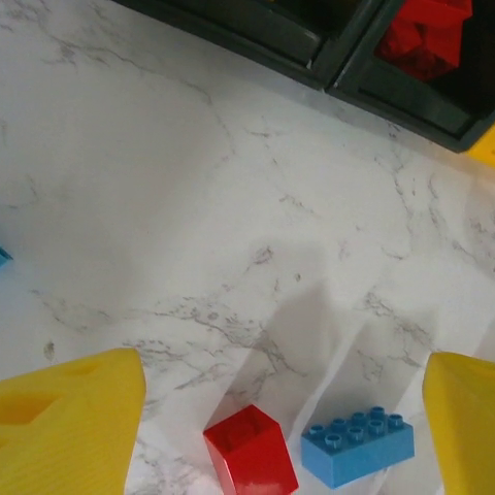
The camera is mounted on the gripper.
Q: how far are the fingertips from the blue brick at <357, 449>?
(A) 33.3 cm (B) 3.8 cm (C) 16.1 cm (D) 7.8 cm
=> C
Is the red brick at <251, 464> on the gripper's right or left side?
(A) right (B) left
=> B
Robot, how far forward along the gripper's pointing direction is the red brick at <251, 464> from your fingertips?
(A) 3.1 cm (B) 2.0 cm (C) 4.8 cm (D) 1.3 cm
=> C
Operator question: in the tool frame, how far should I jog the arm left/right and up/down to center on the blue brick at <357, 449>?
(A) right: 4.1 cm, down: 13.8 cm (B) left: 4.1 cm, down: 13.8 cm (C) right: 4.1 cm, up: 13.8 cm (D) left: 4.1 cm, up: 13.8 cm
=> A
